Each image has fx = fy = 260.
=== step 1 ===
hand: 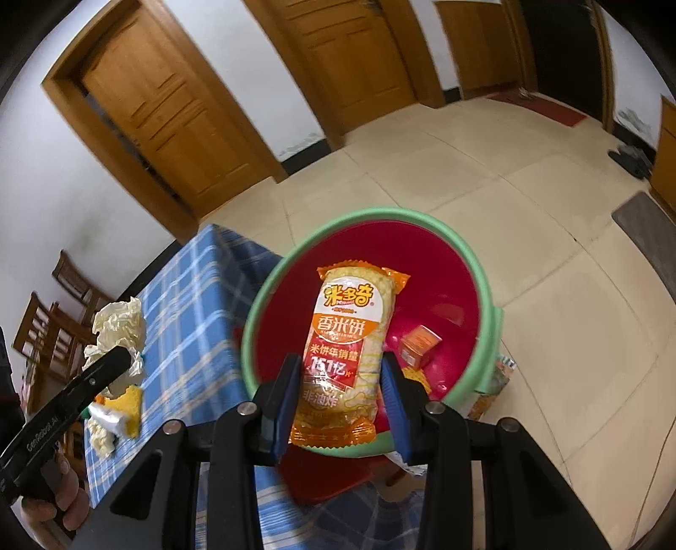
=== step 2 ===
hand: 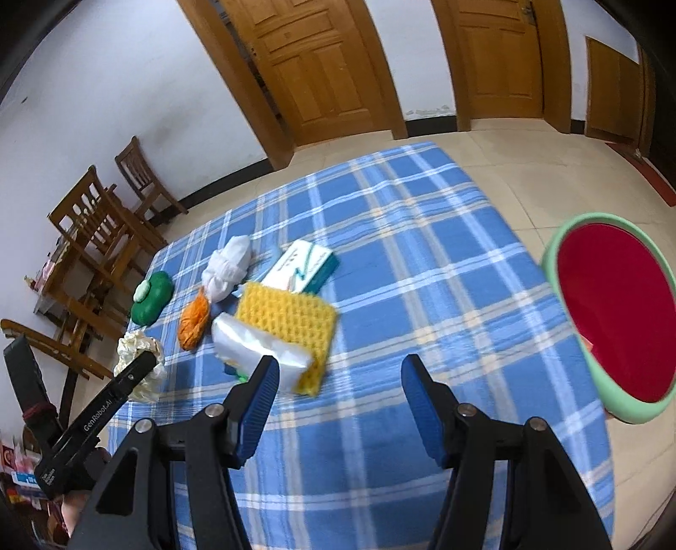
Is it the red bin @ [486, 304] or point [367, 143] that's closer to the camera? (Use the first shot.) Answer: The nearer to the camera, of the red bin @ [486, 304] and point [367, 143], is the red bin @ [486, 304].
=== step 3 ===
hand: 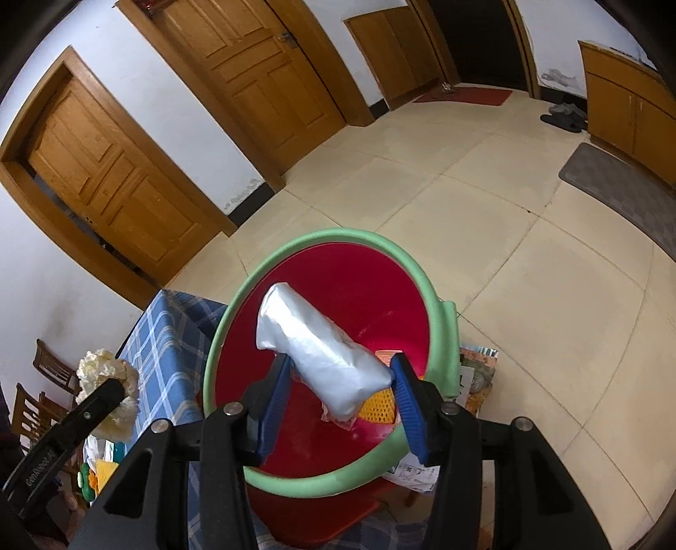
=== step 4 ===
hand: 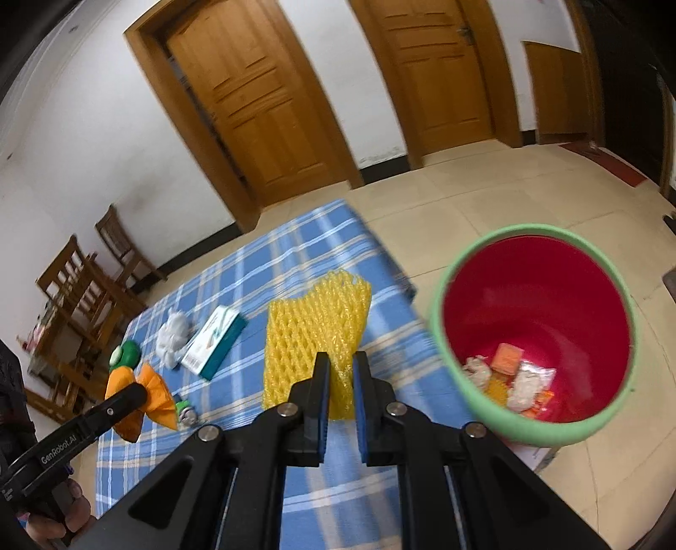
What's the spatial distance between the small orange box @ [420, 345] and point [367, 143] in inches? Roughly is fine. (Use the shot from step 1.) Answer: The small orange box @ [420, 345] and point [367, 143] are 61 inches apart.
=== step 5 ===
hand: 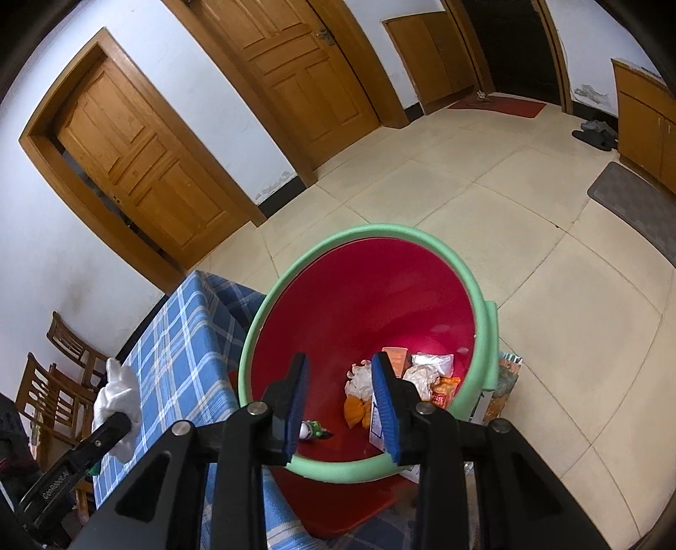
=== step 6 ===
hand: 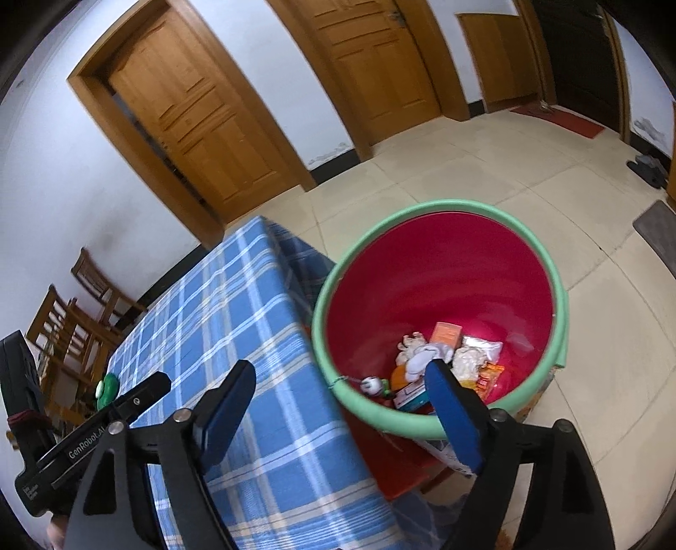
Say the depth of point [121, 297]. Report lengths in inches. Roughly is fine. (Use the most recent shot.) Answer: The estimated depth of point [121, 297] from the camera is 69 inches.
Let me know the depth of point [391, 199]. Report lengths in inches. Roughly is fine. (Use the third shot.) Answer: The distance between the camera and point [391, 199] comes out to 43 inches.
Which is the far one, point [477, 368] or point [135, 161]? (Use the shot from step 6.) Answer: Between point [477, 368] and point [135, 161], the greater distance from the camera belongs to point [135, 161].
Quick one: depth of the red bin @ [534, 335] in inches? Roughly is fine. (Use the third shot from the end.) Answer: From the lens, the red bin @ [534, 335] is about 13 inches away.
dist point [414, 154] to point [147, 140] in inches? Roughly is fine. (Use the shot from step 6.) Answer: The vector from point [414, 154] to point [147, 140] has a length of 79 inches.
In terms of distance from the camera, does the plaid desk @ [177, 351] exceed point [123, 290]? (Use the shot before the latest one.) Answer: no
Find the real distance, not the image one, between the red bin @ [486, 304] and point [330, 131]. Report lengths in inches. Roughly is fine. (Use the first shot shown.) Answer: Measured point to point, the red bin @ [486, 304] and point [330, 131] are 68 inches apart.
